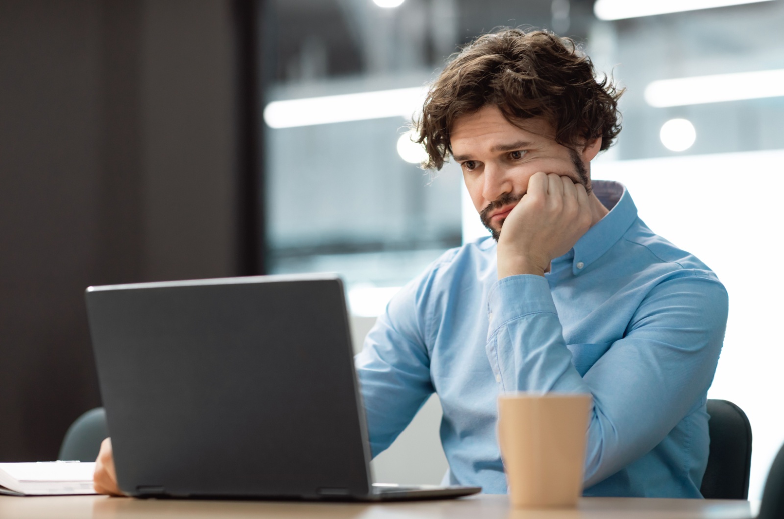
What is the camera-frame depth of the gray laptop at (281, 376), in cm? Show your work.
Edge pixels: (122, 489), (480, 489)
Real size parallel to the image plane ≈ 34.6 cm
Size in pixels = 480 − 122 = 358 px
Focal length ≈ 1570 px
Distance from the camera = focal length × real size / size in pixels = 1570 × 34.6 / 358 = 151.7 cm
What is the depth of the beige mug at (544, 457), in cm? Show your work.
Edge pixels: (544, 394), (544, 507)
Real size parallel to the image plane ≈ 9.7 cm
Size in pixels = 507 − 394 = 113 px
Distance from the camera = focal length × real size / size in pixels = 1570 × 9.7 / 113 = 134.8 cm
